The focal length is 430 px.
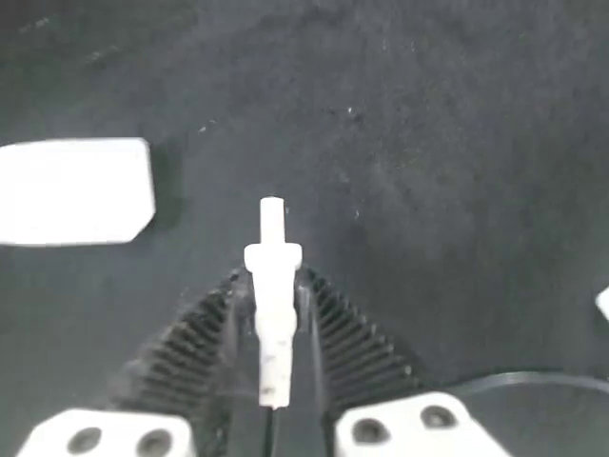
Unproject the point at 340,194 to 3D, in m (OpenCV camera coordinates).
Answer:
(0.015, -0.010, 0.159)

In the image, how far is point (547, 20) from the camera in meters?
0.146

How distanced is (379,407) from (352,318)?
30 mm

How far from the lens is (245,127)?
0.149 meters

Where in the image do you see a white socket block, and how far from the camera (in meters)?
[77, 190], 0.151 meters

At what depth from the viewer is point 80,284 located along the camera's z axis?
0.163 meters

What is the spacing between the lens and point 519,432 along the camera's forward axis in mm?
199

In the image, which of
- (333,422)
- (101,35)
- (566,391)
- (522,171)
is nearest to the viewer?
(333,422)

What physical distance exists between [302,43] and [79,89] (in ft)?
0.245

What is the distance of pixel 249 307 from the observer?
0.392ft

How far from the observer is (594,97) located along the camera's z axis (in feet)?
0.509

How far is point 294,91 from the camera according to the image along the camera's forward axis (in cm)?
14.7

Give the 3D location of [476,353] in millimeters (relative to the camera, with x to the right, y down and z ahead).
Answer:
(75, 56, 185)

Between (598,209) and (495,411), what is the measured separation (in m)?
0.098

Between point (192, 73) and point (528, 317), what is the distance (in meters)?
0.163

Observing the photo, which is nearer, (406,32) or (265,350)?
(265,350)

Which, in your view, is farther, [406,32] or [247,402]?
[247,402]

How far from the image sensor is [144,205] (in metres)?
0.154
